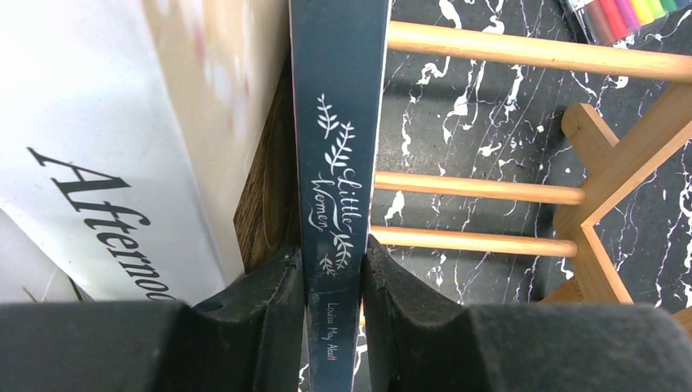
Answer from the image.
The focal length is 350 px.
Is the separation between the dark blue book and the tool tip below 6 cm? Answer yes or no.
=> No.
